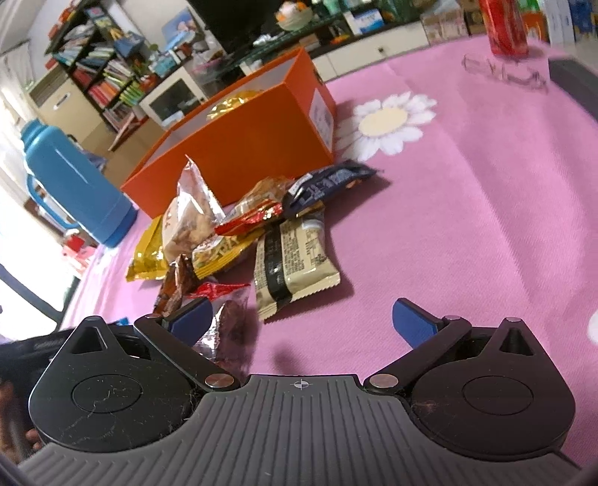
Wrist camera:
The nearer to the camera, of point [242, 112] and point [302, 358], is point [302, 358].
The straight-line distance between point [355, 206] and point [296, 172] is 9.0 centimetres.
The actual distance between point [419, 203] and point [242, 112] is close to 17.5 centimetres.
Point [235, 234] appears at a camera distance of 22.5 centimetres.
